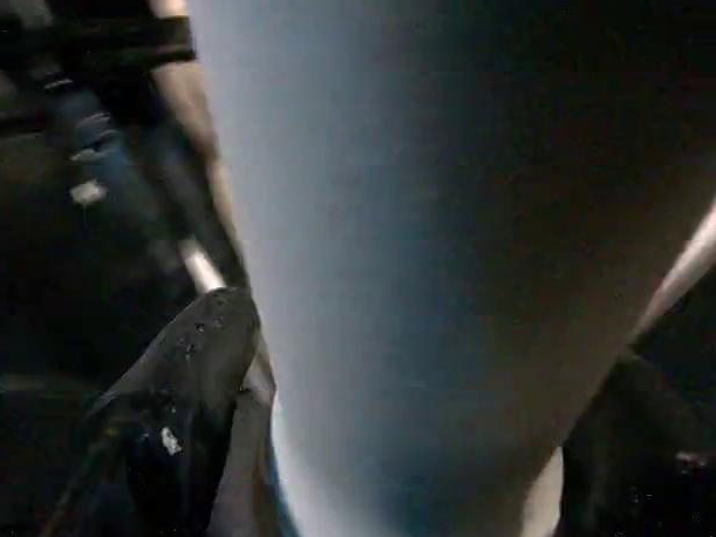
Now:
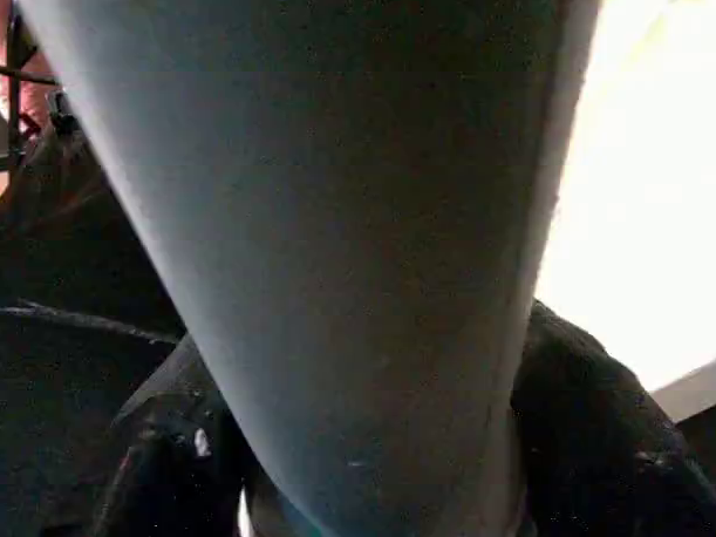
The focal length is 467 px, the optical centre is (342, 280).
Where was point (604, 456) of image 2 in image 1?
on the gripper
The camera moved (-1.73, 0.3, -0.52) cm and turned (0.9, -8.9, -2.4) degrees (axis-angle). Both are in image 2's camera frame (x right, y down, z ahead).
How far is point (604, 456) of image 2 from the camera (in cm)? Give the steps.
Match in image 1: it moves with the camera, so can't triangulate
Depth ≈ 6.8 cm
